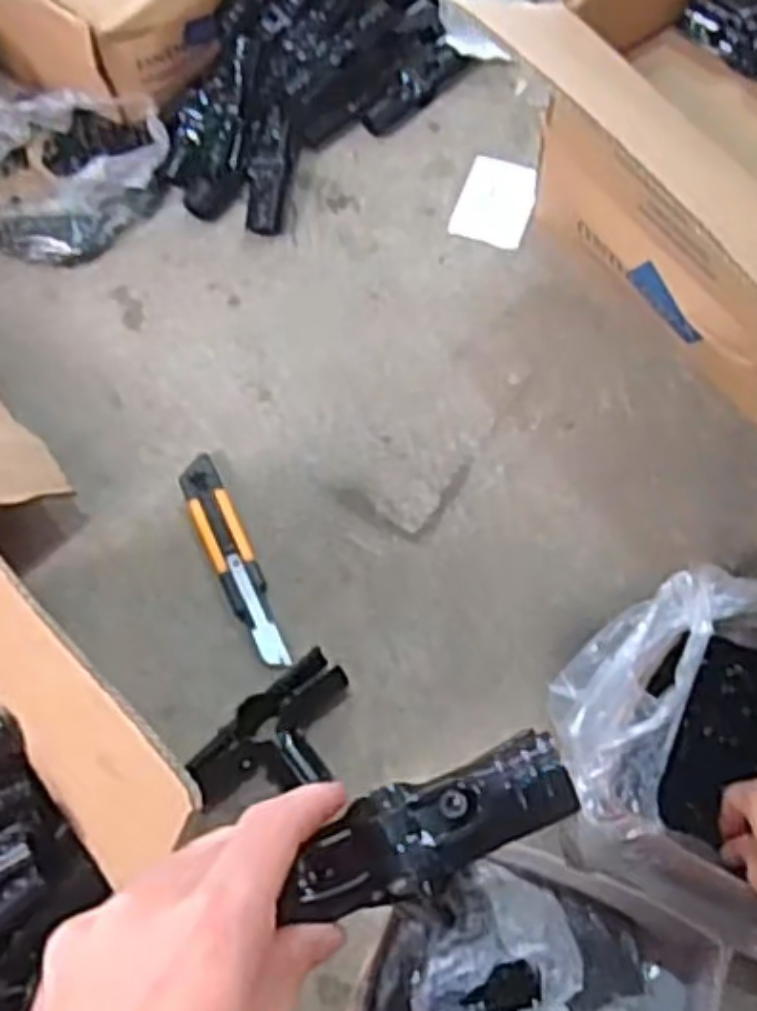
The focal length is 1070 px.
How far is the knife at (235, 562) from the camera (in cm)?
84.0
